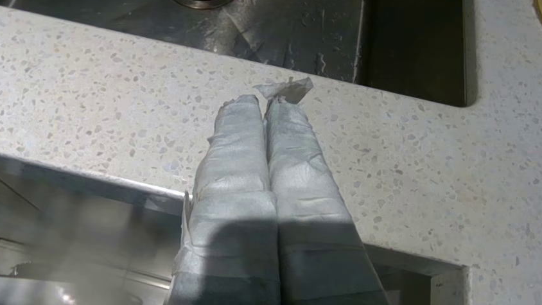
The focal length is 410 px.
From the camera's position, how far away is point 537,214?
0.794ft

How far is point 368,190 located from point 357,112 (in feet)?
0.162

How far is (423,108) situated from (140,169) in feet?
0.562

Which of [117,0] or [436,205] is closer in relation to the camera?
[436,205]

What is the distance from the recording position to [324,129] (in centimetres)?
24.5

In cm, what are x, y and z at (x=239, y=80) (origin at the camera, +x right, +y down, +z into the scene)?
(-2.1, -4.5, 25.3)

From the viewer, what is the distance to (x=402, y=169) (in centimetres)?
24.2

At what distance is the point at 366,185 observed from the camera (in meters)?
0.234

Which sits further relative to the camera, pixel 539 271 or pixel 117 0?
pixel 117 0

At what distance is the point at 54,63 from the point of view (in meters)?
0.240

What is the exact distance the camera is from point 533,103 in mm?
273

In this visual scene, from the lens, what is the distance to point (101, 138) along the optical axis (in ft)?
0.735

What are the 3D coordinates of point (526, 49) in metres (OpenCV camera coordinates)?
(0.167, -0.068, 0.289)

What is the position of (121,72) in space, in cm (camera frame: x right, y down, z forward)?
(-9.3, -5.0, 24.4)

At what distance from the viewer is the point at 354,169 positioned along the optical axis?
0.777 ft

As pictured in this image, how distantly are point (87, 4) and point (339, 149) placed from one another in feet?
1.538

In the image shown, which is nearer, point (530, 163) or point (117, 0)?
point (530, 163)

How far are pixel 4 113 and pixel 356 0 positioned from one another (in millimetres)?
505

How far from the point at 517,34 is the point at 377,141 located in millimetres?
136

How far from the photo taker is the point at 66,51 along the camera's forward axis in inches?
9.65

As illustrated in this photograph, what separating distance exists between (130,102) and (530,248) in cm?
23.3
